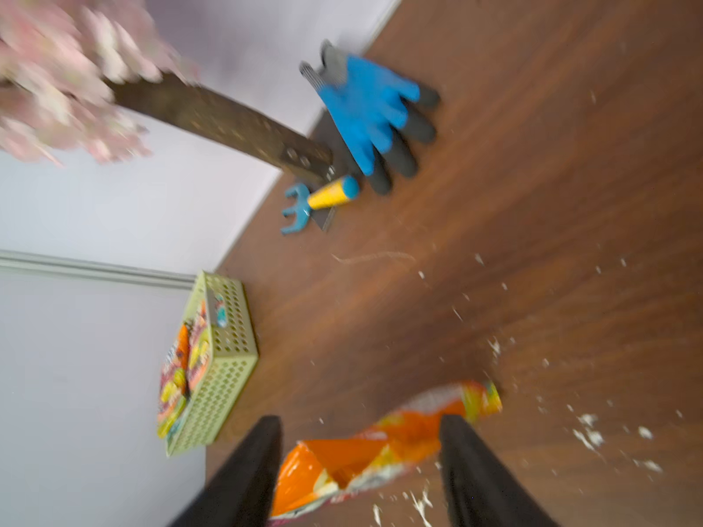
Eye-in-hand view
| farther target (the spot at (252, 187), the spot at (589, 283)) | the spot at (252, 187) |
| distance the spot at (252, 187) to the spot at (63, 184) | 0.327 m |
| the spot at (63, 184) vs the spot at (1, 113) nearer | the spot at (1, 113) |
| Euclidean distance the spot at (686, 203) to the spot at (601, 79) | 0.096 m |
